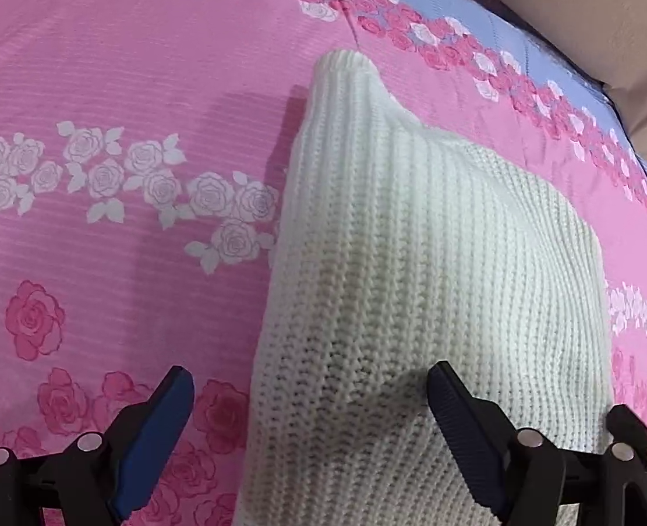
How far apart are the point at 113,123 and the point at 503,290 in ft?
0.735

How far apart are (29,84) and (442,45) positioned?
383mm

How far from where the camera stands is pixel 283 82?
227 mm

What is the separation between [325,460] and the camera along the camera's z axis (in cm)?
10.9

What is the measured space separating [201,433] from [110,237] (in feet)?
0.352

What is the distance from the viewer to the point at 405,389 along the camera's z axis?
113 millimetres

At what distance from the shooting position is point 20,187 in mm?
143

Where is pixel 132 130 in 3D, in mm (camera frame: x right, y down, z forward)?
(-110, -78, 177)

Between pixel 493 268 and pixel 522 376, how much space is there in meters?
0.049

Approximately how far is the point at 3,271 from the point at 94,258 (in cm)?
5.5

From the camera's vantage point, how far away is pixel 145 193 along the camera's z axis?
0.564ft

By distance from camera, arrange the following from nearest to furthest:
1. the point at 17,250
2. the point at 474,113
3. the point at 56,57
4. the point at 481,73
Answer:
1. the point at 17,250
2. the point at 56,57
3. the point at 474,113
4. the point at 481,73

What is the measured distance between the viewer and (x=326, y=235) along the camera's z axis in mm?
129

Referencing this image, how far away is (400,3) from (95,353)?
0.434 m

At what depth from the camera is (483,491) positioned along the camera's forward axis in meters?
0.064

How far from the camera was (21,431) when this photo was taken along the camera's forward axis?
113 millimetres

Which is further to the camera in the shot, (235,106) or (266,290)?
(235,106)

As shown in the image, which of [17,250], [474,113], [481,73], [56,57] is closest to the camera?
[17,250]

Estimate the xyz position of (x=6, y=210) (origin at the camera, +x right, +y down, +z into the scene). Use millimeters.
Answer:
(-172, -30, 136)

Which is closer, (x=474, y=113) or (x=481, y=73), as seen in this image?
(x=474, y=113)

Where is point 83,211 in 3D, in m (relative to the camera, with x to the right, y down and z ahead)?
(-0.125, -0.028, 0.156)

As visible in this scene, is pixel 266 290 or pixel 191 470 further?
pixel 266 290

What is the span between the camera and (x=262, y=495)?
0.110 metres
